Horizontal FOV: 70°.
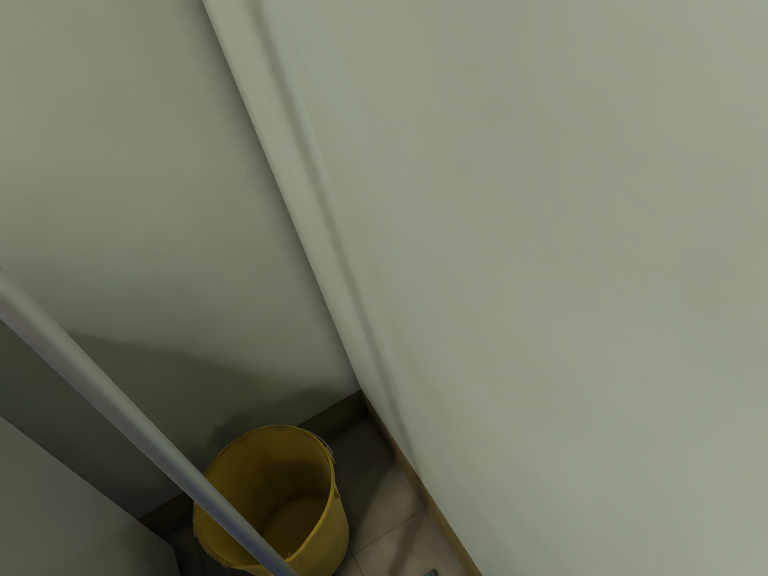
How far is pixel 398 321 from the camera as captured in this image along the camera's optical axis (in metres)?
0.60

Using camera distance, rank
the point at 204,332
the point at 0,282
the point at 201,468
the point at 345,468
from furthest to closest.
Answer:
the point at 345,468, the point at 201,468, the point at 204,332, the point at 0,282

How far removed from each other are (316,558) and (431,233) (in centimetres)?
89.3

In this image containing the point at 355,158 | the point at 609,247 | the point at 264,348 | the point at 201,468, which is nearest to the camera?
the point at 609,247

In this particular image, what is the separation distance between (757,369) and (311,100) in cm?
40.8

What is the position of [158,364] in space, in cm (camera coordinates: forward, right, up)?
(102.6, -42.1, -14.3)

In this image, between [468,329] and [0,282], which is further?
[468,329]

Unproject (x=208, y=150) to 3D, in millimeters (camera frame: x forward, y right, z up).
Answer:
(842, -269, 211)

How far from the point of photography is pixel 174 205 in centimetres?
86.6

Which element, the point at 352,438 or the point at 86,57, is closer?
the point at 86,57

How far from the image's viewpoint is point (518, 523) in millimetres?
561

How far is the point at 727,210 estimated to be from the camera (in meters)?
0.15

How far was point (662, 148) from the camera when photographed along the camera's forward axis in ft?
0.54

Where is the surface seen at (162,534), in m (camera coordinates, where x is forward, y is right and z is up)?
(1.301, -0.525, -0.584)

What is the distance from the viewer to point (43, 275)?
829 mm

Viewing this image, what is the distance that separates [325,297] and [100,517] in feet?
1.88

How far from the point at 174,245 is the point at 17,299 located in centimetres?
57.5

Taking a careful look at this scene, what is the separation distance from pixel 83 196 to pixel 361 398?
0.81 m

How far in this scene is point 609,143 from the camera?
182mm

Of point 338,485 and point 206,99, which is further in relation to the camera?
point 338,485

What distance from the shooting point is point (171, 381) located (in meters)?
1.06

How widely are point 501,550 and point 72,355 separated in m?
0.58

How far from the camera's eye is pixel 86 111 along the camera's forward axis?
2.405ft
